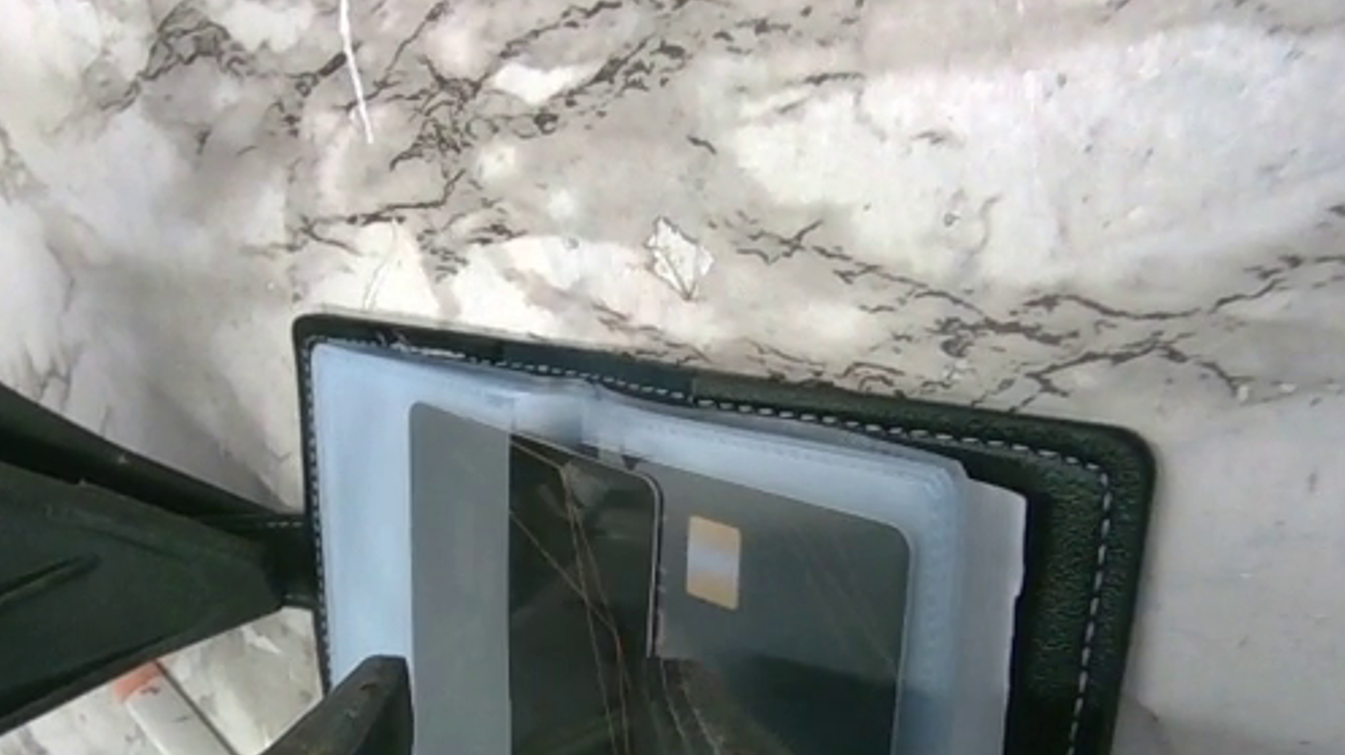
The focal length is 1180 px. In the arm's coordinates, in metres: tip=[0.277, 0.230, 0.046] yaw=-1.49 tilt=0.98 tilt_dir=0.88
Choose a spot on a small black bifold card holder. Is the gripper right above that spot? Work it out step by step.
Small black bifold card holder: pixel (1078, 466)
Going straight down, the gripper lands at: (646, 639)
Gap right in the image ≈ 0.054 m
Gap up in the image ≈ 0.031 m
Image right, in the arm's axes = (cos(yaw), sin(yaw)) = (cos(-1.49), sin(-1.49)) = (0.081, -0.997)
Image up, in the arm's axes = (-sin(yaw), cos(yaw)) = (0.997, 0.081)
Move = gap right × image right + gap up × image up = 0.054 × (0.081, -0.997) + 0.031 × (0.997, 0.081) = (0.035, -0.051) m
Target = tip + move = (0.277, 0.230) + (0.035, -0.051) = (0.312, 0.179) m
Length of the move = √(0.035² + (-0.051)²) = 0.062 m
Lined up (within 0.02 m)? 0.062 ≥ 0.02, so no
